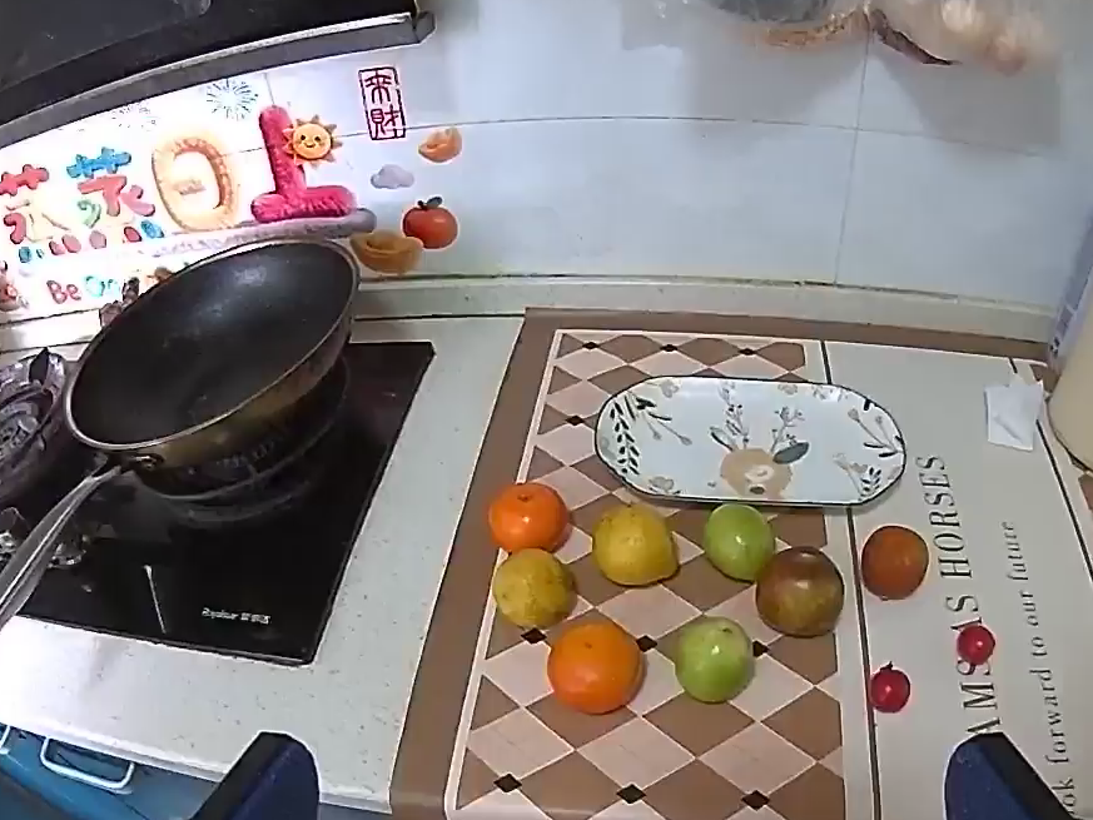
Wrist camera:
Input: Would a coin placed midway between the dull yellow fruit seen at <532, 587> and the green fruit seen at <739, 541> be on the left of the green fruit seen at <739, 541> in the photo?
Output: yes
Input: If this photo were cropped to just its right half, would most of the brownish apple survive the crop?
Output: yes
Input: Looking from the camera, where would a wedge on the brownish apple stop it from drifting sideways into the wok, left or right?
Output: left
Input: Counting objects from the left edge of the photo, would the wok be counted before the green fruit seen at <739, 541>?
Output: yes
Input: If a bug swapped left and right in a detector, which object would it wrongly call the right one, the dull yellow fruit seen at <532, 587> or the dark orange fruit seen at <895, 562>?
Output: the dull yellow fruit
